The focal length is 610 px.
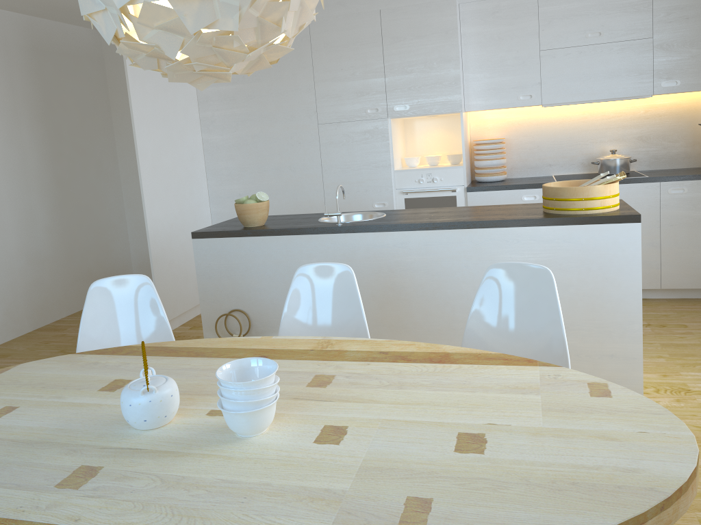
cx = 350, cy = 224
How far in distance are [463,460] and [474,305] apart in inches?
44.3

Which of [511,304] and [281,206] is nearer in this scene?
[511,304]

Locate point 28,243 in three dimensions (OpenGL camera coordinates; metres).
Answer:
(-2.76, -0.17, -5.20)

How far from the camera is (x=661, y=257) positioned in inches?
178

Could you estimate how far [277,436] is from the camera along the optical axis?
1.46m

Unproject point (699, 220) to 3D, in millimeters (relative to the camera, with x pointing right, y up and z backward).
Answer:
(2549, 28, -4419)

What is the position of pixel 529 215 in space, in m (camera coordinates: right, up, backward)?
(0.92, 0.04, -3.10)

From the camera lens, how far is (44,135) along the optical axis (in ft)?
17.8

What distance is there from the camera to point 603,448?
1.29 m

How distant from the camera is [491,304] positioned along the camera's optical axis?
2.35m

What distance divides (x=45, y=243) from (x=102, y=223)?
78 cm

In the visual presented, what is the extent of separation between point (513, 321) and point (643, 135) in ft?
11.1

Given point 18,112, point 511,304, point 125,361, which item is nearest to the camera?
point 125,361

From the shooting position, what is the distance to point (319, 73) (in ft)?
16.5

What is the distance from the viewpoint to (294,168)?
17.1ft

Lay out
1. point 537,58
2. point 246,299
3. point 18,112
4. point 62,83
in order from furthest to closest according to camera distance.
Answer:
point 62,83 > point 18,112 > point 537,58 > point 246,299

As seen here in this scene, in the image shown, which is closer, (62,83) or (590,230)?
(590,230)

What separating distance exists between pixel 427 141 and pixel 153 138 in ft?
7.70

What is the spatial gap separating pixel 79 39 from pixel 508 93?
162 inches

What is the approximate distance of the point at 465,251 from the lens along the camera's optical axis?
3113 mm

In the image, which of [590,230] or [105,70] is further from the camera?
[105,70]

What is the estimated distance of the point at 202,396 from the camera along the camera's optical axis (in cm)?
173

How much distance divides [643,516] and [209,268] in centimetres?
282
